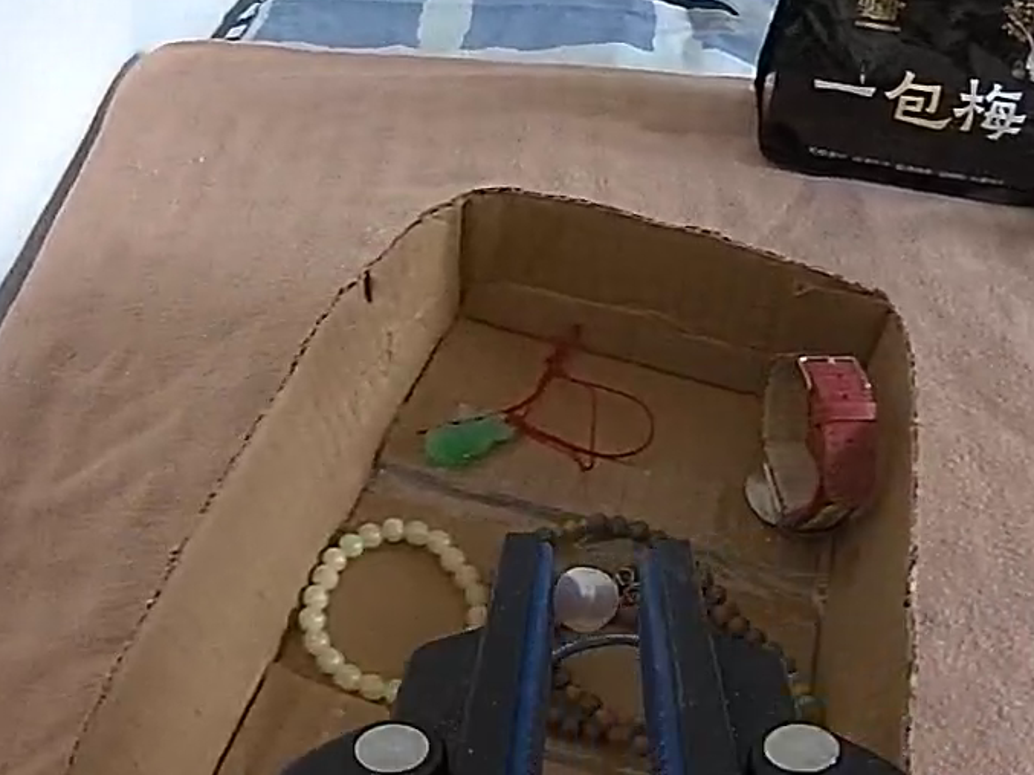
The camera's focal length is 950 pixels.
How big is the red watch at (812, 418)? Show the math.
Physical size ~ 5.6 cm
Endpoints: (808, 532), (815, 354)
Apparent size = sqrt((815 - 808)**2 + (532 - 354)**2) = 178 px
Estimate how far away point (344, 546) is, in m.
0.281
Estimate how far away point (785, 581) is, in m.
0.291
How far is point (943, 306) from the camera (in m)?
0.408
